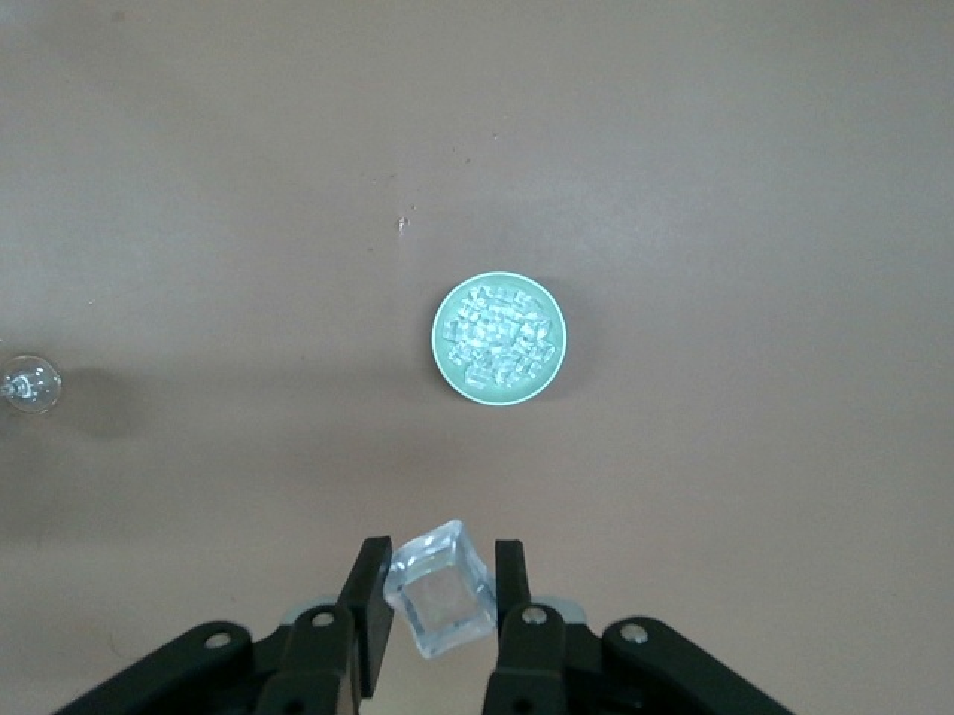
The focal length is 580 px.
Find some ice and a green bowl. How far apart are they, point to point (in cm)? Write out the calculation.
Ice: pixel (438, 584), depth ≈ 16.7 cm
Green bowl: pixel (498, 395), depth ≈ 60.5 cm
Gap in the image plane ≈ 4.2 cm
Depth gap = 60.5 - 16.7 = 43.8 cm
Total distance = √(gap in the image plane² + depth gap²) = √(4.2² + 43.8²) = 44.0 cm
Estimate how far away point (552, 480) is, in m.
0.65
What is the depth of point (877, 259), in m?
0.60
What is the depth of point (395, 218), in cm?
61.6
